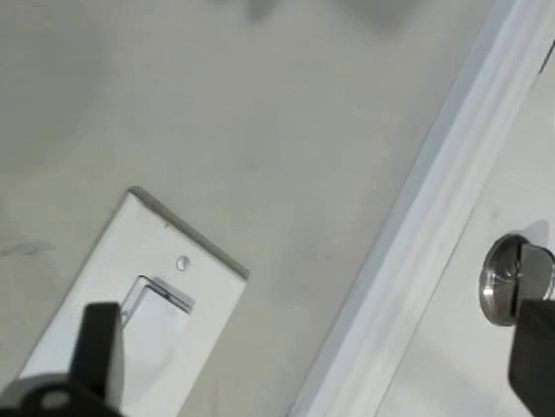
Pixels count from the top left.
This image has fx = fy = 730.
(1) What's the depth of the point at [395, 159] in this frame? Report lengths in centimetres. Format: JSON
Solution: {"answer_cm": 42.3}
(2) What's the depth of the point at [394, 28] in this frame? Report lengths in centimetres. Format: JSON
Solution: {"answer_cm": 41.6}
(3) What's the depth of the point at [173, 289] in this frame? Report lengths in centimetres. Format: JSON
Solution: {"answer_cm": 32.3}
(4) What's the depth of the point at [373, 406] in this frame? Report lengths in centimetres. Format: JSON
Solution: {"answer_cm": 42.0}
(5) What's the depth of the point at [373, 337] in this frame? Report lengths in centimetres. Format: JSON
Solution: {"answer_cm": 40.4}
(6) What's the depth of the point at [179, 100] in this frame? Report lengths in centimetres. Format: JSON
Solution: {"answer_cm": 32.9}
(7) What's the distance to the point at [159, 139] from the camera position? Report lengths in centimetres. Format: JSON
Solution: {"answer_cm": 32.3}
